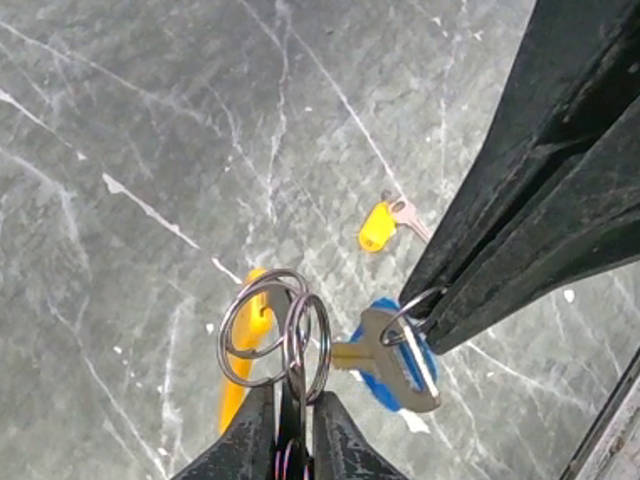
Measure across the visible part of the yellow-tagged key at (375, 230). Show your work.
Actual span ≈ 4.0 cm
Edges: (362, 248), (390, 212)
Apparent span = √((390 - 362)² + (248 - 212)²) = 46 px
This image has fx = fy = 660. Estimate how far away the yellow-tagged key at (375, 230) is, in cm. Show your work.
Distance = focal length · actual span / apparent span = 660 · 4.0 / 46 = 57.4 cm
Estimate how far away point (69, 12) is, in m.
0.569
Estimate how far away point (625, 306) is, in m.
0.560
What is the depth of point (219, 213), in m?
0.533
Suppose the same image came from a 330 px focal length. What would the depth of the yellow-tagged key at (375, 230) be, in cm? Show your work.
Distance = focal length · actual span / apparent span = 330 · 4.0 / 46 = 28.7 cm
